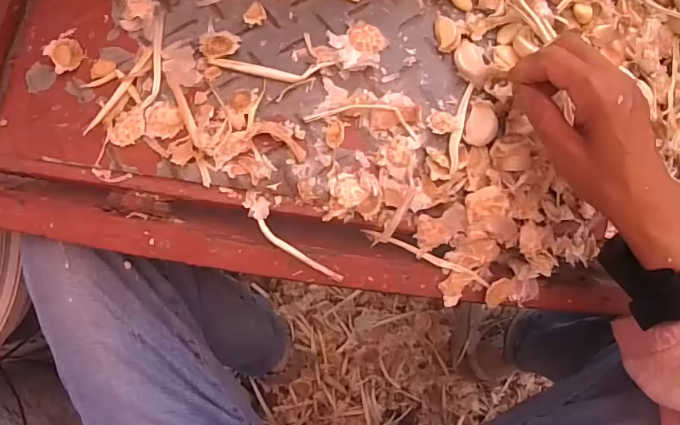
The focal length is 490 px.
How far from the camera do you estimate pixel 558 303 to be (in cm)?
35.7

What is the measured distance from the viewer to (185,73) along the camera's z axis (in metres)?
0.316

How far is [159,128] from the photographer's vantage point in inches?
12.04

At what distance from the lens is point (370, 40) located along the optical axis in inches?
13.47

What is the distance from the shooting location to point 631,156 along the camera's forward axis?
233mm

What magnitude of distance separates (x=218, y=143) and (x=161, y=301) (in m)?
0.143

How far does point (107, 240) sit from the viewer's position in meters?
0.301

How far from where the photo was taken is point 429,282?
338 mm

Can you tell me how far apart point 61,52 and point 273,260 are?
0.705ft

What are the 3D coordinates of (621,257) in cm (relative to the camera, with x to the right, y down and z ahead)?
(18.8, 3.1, 28.5)

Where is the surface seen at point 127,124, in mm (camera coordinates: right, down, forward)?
(-140, -58, 300)

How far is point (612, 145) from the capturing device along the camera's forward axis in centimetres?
23.4

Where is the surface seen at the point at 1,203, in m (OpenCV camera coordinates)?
(-0.231, -0.005, 0.279)

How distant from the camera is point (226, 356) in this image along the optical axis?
0.506m

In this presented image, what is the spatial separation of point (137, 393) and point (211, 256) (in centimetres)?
13.4
